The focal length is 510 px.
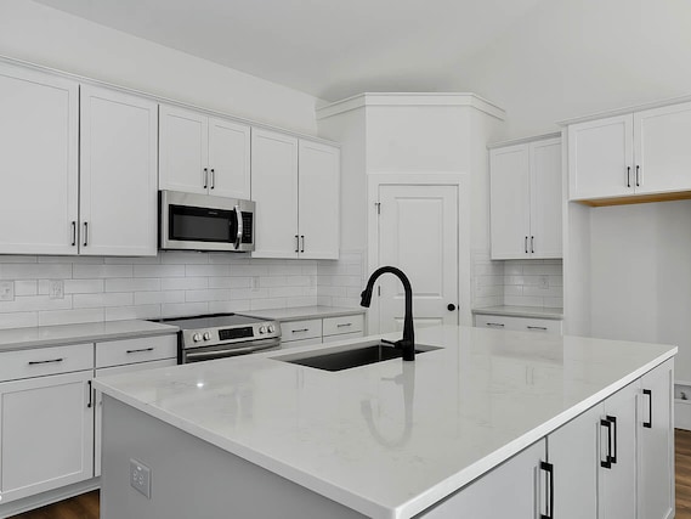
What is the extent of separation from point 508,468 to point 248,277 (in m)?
3.59

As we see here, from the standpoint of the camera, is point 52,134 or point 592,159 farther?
point 592,159

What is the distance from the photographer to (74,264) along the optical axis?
11.2 feet

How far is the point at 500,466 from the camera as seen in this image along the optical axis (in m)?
1.10

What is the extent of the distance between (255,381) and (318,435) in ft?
1.83

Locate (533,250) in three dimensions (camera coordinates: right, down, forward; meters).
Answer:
(1.70, -0.08, 4.57)

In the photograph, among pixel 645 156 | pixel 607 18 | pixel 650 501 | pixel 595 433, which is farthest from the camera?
pixel 607 18

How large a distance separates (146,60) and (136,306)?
1859 millimetres

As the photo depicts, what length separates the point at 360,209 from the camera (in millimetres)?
4761

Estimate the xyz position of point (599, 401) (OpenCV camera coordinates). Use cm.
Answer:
(80, 45, 160)

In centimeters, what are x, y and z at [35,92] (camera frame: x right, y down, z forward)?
(-178, -96, 295)

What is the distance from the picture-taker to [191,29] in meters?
3.86

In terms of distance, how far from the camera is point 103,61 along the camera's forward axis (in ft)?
11.9

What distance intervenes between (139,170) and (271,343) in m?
1.51

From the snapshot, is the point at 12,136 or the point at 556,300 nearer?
the point at 12,136

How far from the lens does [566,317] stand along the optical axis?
417cm

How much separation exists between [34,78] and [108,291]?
141 centimetres

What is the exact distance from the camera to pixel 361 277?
15.5 ft

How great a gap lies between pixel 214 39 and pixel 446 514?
3995mm

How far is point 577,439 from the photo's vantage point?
57.6 inches

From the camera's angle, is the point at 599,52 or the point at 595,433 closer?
the point at 595,433

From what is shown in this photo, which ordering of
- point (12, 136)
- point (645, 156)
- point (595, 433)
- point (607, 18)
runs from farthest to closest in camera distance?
point (607, 18) → point (645, 156) → point (12, 136) → point (595, 433)

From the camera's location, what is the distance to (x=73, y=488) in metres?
2.89
